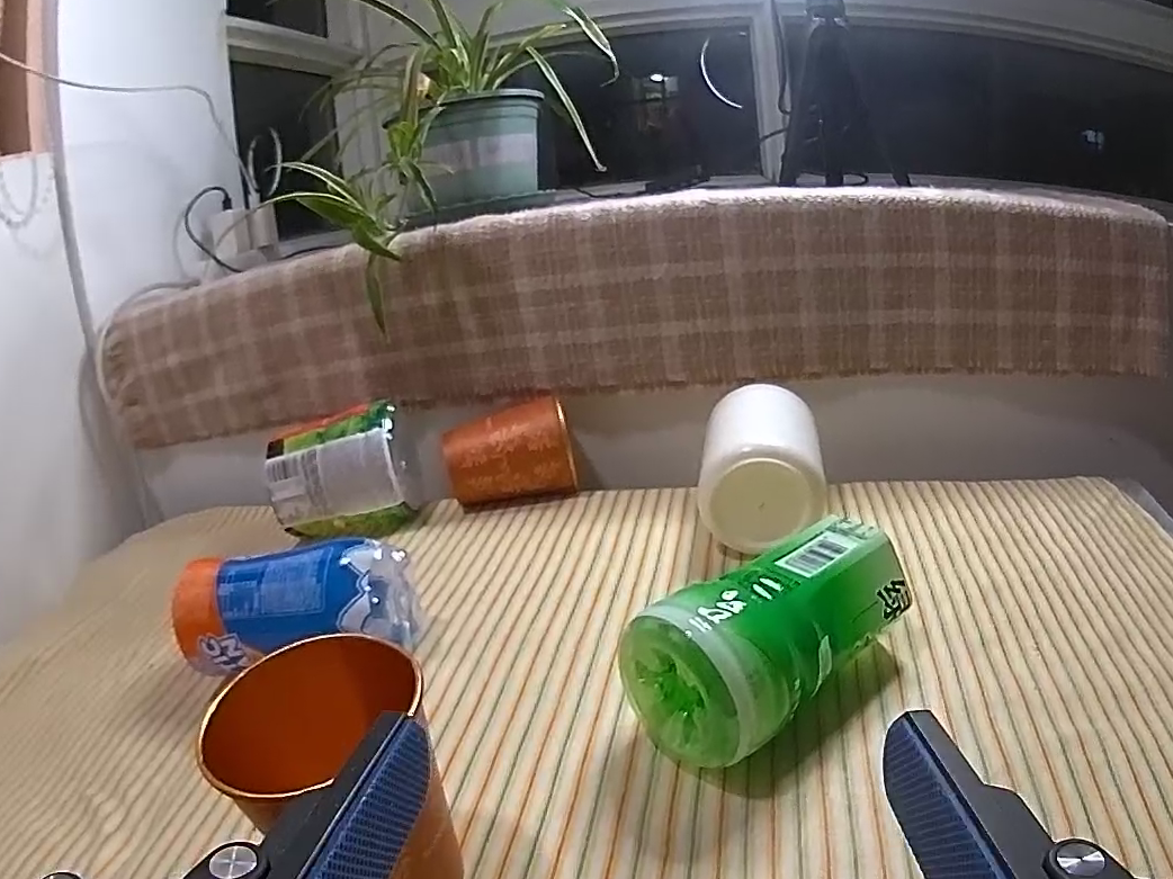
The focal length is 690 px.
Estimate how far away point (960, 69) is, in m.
0.941
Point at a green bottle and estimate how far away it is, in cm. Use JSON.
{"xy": [761, 647], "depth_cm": 22.8}
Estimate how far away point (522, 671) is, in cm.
31.2
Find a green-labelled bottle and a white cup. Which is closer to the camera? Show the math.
Green-labelled bottle: at (339, 467), depth ~ 41.6 cm
White cup: at (761, 469), depth ~ 35.1 cm
Compare the depths: 35.1 < 41.6
Answer: white cup
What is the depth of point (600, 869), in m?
0.213
